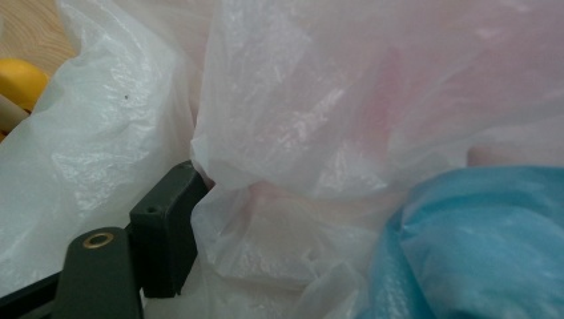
Depth of the spot at (x=29, y=32) from the viewer in centimetres? Answer in JSON. Answer: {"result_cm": 21.6}
How far into the scene is the spot at (x=39, y=15), counting from the camera in centimetres? Answer in JSON. Answer: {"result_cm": 22.5}
How far does the camera sit from the spot at (x=32, y=24) in centimetres? Answer in JSON. Answer: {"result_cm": 22.0}
Estimate how far from the lens the spot at (x=37, y=51) is. In centimetres, please. Answer in JSON. Answer: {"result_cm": 20.5}
What's the distance between the spot at (x=52, y=28) and the spot at (x=29, y=32) in centimetres? Answer in JSON. Answer: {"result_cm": 1.7}
What's the range from the camera to the spot at (x=17, y=65) in centimetres? Answer in JSON. Answer: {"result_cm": 17.4}
Distance from camera: which is greater, the spot at (x=23, y=104) or the spot at (x=52, y=28)? Answer in JSON. Answer: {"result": "spot at (x=52, y=28)"}
